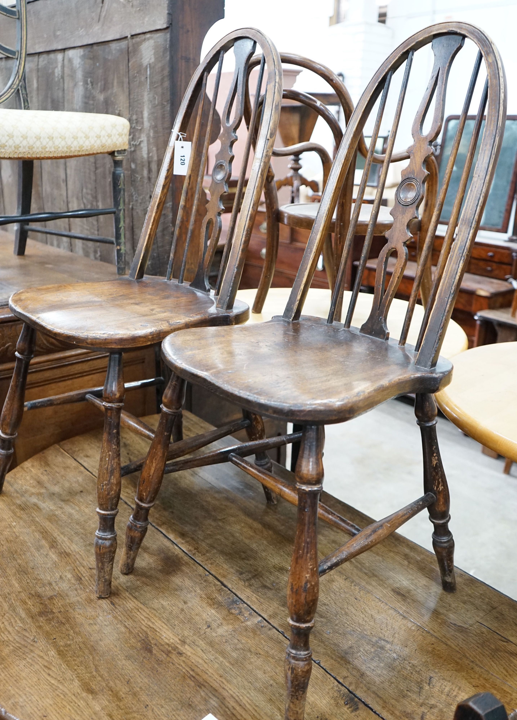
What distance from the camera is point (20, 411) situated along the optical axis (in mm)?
1347

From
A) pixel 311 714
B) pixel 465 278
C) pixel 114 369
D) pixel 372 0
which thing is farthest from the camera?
pixel 372 0

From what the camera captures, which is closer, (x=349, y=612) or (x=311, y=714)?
(x=311, y=714)

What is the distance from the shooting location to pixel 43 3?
2350 millimetres

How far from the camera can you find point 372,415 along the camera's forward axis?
11.7 feet

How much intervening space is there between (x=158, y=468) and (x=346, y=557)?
374 millimetres

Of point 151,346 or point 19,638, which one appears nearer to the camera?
point 19,638

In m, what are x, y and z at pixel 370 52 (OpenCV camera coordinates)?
(0.83, -2.27, 4.55)

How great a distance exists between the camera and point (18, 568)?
3.97ft

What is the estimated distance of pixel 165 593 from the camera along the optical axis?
3.78 ft

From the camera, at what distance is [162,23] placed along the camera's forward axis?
5.84ft

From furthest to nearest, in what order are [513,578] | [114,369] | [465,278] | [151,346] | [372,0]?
[372,0] > [465,278] > [513,578] > [151,346] > [114,369]

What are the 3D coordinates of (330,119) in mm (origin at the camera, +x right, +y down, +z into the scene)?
(184, -616, 1581)

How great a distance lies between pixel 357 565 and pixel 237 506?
33 centimetres

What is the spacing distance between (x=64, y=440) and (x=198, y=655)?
94 centimetres

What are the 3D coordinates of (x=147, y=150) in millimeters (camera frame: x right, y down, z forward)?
(-359, -674, 1986)

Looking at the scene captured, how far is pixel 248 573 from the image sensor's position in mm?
1214

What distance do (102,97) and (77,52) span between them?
223 mm

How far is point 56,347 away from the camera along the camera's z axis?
5.38 ft

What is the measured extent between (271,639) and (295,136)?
6.16ft

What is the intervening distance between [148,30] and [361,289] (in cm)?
221

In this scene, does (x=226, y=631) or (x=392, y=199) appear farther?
(x=392, y=199)

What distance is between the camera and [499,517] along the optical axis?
2.54 m
